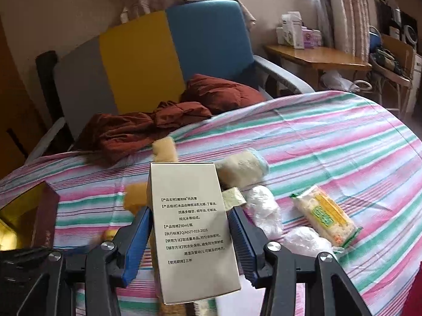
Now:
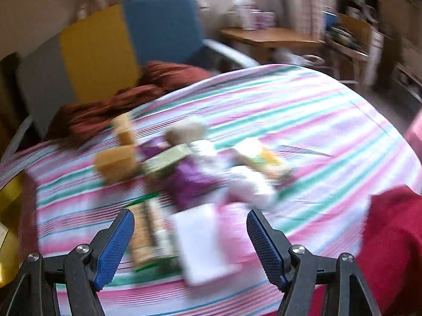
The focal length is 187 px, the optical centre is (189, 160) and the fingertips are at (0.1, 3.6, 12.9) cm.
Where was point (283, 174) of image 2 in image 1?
[348, 237]
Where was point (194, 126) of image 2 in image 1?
[254, 165]
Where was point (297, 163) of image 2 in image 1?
[361, 221]
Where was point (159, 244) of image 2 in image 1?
[197, 314]
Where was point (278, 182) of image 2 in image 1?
[343, 249]
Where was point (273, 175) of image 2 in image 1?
[339, 240]
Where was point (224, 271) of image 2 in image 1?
out of view
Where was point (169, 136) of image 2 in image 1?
[222, 175]
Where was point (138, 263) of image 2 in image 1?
out of view
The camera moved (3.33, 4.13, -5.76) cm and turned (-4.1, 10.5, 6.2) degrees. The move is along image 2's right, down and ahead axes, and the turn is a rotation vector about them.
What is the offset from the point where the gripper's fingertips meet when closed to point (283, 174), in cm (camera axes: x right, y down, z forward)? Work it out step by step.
Match in image 1: (348, 237)
Lens distortion: too large to triangulate
Depth ≈ 24.8 cm
Right of the camera ≈ 13.6 cm
Down from the camera ≈ 2.1 cm
From the fingertips = (right, down, depth) − fingertips = (13.6, 2.1, 24.8) − (0.1, 3.6, 12.9) = (13.5, -1.5, 11.9) cm
Would closing now pinch that exact spot? no
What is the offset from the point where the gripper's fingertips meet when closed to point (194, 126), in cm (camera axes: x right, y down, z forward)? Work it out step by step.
Match in image 1: (254, 165)
Lens distortion: too large to triangulate
Depth ≈ 32.5 cm
Right of the camera = (x − centre x) × depth / focal length = (194 − 189) × 32.5 / 187 = 0.9 cm
Down from the camera = (y − centre y) × depth / focal length = (126 − 160) × 32.5 / 187 = -5.9 cm
From the fingertips = (right, down, depth) − fingertips = (0.9, -5.9, 32.5) − (0.1, 3.6, 12.9) = (0.8, -9.5, 19.6) cm
Would closing now pinch that exact spot? no
